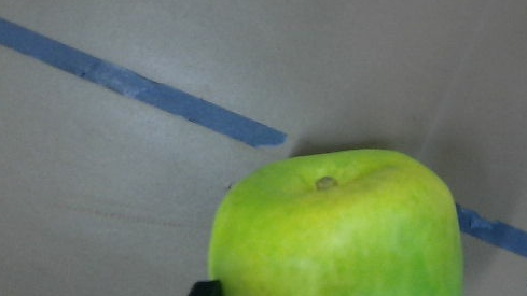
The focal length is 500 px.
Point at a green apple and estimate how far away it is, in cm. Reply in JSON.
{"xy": [336, 253], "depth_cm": 13.5}
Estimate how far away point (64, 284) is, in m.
0.21
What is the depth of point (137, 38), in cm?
19.4
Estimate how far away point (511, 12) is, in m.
0.18
